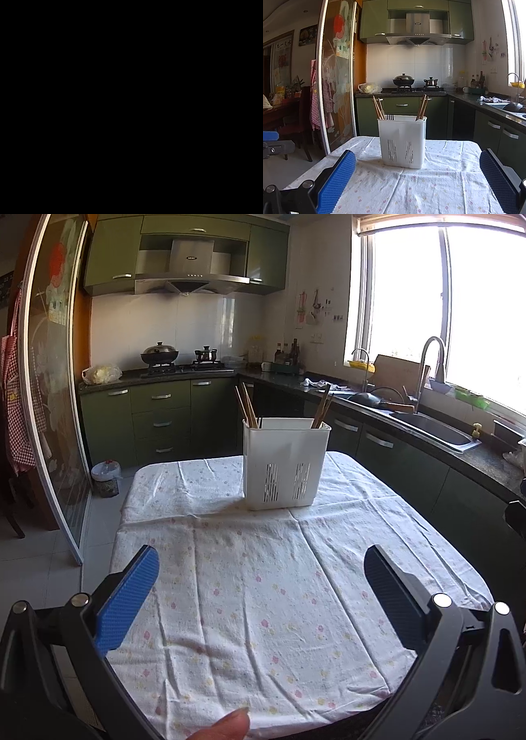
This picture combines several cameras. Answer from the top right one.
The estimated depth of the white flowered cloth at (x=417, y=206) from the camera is 29.1 centimetres.
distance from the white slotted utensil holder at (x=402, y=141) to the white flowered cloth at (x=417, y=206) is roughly 19.8 centimetres
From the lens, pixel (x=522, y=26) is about 103.2 centimetres away.
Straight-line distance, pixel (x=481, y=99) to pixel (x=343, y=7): 186.5 centimetres.
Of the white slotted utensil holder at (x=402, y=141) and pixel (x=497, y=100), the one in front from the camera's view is the white slotted utensil holder at (x=402, y=141).
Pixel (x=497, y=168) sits 7.3 centimetres from the camera.
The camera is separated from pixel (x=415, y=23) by 209.4 centimetres.
